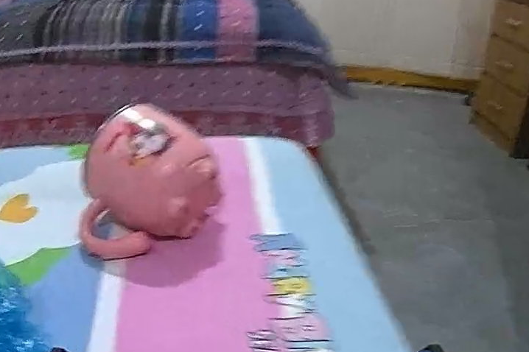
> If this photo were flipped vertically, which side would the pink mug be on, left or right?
left
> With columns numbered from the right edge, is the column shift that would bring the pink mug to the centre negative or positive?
negative
